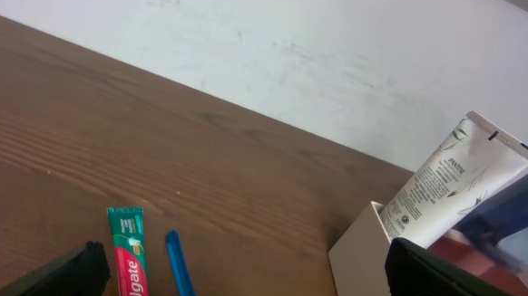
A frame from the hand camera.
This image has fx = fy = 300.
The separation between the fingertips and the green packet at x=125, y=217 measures 0.220 metres.
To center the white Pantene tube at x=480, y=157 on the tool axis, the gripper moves 0.198 metres to the right and 0.038 metres down.
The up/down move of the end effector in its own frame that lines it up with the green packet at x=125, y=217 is 0.110 metres down.
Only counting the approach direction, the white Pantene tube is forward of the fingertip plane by 0.143 metres.
